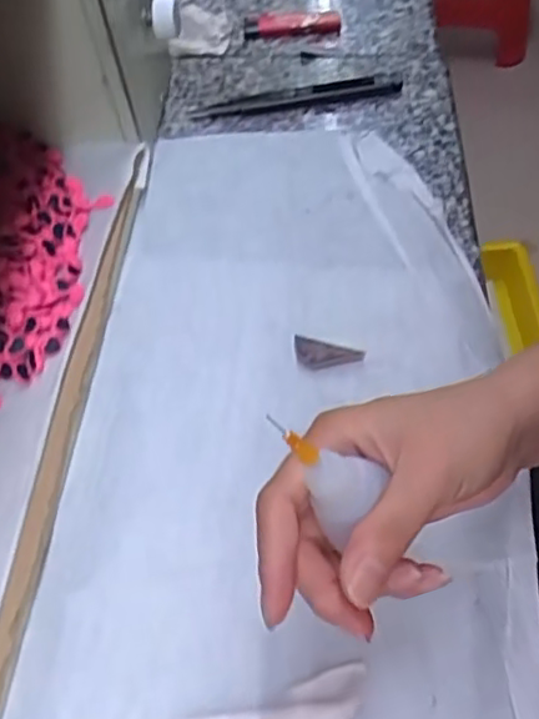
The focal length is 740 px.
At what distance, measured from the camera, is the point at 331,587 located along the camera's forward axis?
255 mm

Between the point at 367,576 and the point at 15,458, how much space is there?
20.5 centimetres

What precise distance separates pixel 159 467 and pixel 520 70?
229.9cm

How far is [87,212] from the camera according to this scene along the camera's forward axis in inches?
17.76

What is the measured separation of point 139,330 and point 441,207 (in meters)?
0.21

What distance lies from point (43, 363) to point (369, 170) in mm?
253

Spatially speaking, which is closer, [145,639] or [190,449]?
[145,639]

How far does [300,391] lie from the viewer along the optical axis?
398 mm

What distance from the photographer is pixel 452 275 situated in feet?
1.44

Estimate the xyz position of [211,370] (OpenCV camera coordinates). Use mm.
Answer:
(-31, 6, 406)

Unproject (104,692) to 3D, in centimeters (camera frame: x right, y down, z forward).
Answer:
(-6.9, 14.0, 31.8)

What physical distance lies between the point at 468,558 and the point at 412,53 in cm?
43.4

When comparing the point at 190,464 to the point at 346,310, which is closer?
the point at 190,464

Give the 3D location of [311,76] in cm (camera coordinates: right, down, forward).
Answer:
(3.3, -22.1, 57.1)

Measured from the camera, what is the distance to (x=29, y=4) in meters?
0.40

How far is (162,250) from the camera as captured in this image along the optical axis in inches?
17.68

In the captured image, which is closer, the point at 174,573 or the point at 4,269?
the point at 174,573

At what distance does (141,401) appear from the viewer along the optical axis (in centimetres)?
39.8

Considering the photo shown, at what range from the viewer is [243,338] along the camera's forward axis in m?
0.41

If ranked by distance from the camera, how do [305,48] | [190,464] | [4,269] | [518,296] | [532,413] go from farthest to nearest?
[518,296], [305,48], [4,269], [190,464], [532,413]

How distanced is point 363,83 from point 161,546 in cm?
38.2

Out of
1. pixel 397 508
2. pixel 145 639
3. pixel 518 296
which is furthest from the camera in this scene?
pixel 518 296

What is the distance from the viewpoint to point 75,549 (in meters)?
0.35
